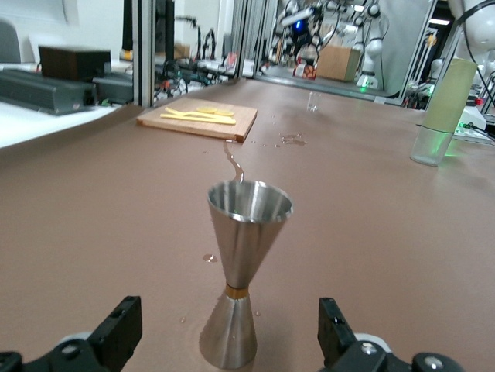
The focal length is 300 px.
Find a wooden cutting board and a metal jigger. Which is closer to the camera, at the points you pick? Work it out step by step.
Wooden cutting board: at (244, 115), depth: about 81.8 cm
Metal jigger: at (250, 211), depth: about 17.9 cm
Comparison: 17.9 < 81.8
Closer to the camera: metal jigger
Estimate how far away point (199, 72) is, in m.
1.591
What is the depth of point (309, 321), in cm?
23.9
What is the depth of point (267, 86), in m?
1.704
